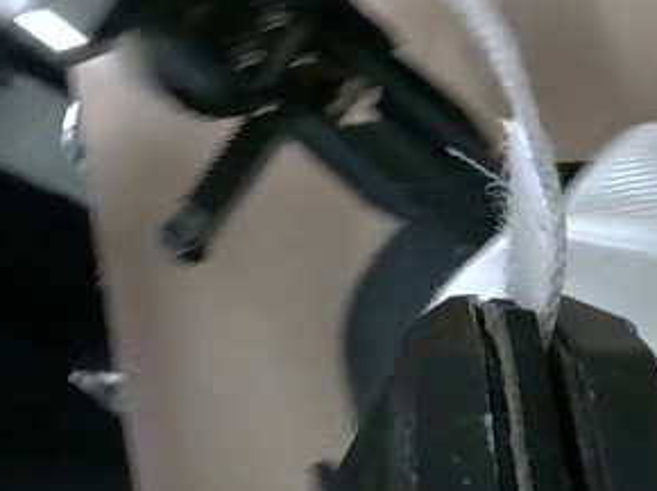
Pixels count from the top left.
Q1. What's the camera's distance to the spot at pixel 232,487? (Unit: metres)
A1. 0.252 metres

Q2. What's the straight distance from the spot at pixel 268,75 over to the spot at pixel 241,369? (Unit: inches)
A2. 4.1 inches

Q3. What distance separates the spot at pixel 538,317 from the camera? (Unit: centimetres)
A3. 7.9 centimetres

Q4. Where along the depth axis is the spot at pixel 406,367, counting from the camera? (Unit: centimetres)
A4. 7.2 centimetres

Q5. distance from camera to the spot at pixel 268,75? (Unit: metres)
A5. 0.193 metres

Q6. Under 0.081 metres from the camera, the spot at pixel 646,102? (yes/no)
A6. No

